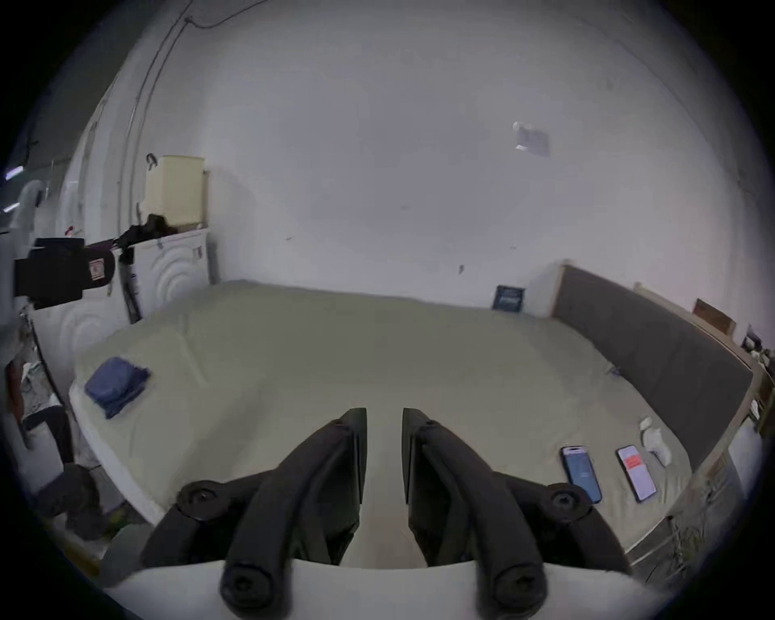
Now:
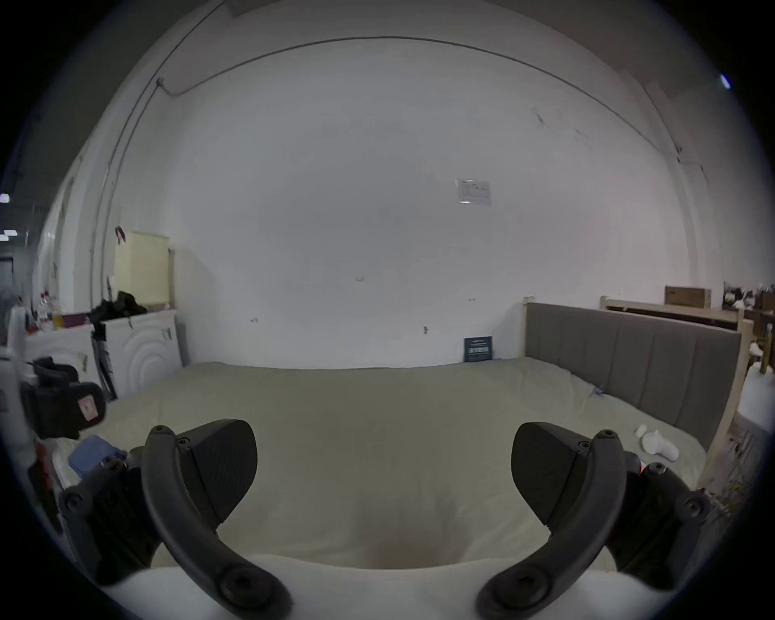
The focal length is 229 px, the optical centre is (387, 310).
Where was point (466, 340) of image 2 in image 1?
[499, 288]
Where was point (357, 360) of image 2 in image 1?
[388, 288]
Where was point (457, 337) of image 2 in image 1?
[491, 282]
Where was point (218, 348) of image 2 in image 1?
[249, 266]
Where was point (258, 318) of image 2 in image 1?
[294, 237]
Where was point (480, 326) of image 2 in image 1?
[515, 276]
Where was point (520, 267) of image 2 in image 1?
[566, 228]
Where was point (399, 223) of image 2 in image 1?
[450, 158]
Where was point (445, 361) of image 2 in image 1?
[475, 303]
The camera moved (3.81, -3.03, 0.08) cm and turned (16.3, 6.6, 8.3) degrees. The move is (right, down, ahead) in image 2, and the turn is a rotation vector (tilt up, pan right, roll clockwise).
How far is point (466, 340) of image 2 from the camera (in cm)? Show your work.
Same point in image 1: (499, 288)
Lens distortion: too large to triangulate
Depth by eye ≈ 124.7 cm
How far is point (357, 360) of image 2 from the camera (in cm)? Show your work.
Same point in image 1: (388, 288)
Lens distortion: small
Corrected for the turn = (388, 288) rotated by (-16.3, -6.6, -8.3) degrees = (363, 356)
Disparity in x = 363 - 357 = 6 px, too small to triangulate
Depth by eye ≈ 123.2 cm
